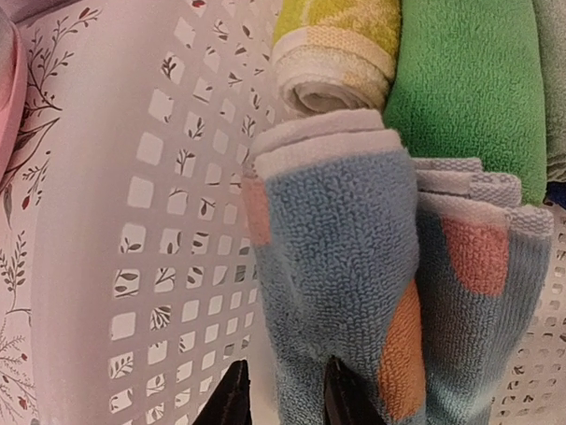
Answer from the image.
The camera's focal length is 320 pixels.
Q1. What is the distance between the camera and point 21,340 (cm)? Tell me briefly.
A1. The camera is separated from point 21,340 by 16.3 cm.

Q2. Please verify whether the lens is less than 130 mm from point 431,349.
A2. yes

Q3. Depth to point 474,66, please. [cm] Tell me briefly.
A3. Measured from the camera, point 474,66 is 8.2 cm away.

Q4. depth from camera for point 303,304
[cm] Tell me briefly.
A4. Point 303,304 lies at roughly 7.6 cm from the camera.

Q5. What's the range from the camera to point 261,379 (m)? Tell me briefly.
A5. Relative to the camera, point 261,379 sits at a depth of 0.145 m.

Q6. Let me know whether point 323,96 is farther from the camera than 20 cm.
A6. no

